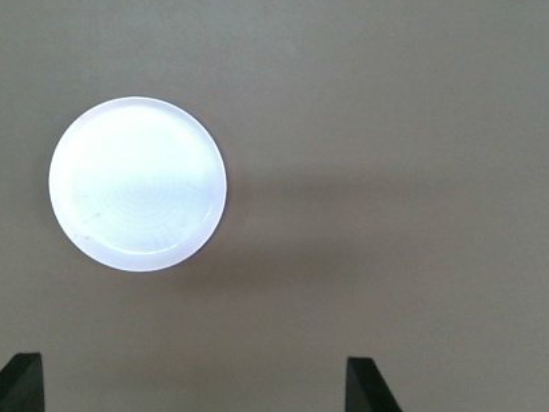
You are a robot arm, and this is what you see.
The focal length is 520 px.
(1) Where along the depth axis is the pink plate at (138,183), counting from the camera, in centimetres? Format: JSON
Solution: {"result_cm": 54.5}
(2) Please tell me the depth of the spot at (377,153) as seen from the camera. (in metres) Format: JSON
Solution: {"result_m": 0.564}
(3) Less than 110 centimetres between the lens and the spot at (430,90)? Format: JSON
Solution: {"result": true}
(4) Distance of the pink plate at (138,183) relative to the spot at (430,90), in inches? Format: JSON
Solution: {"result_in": 12.9}
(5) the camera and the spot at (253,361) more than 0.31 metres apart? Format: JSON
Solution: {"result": true}
